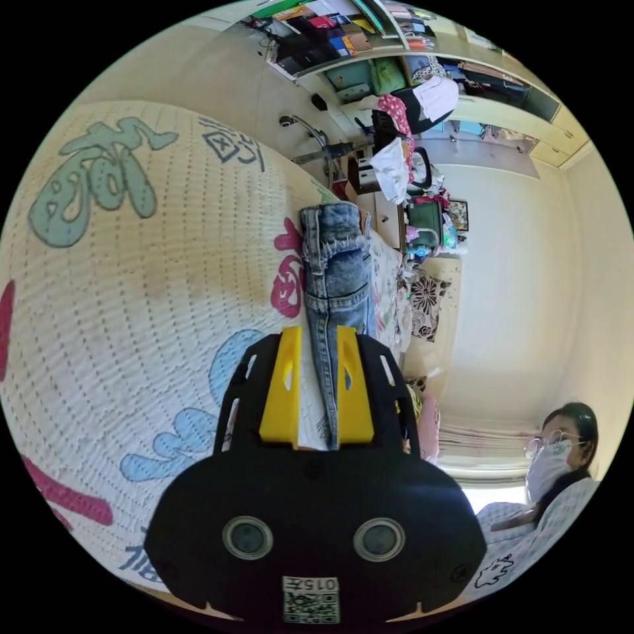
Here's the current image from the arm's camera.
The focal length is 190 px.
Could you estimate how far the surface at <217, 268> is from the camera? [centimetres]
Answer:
10.2 cm
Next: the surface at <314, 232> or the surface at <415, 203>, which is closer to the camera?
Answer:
the surface at <314, 232>
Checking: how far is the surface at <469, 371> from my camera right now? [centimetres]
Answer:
162.2 cm
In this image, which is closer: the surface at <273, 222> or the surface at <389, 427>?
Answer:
the surface at <389, 427>
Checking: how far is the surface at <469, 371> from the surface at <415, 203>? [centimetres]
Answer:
180.6 cm
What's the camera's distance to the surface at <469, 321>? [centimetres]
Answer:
150.0 cm
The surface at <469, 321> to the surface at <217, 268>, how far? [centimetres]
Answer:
209.6 cm
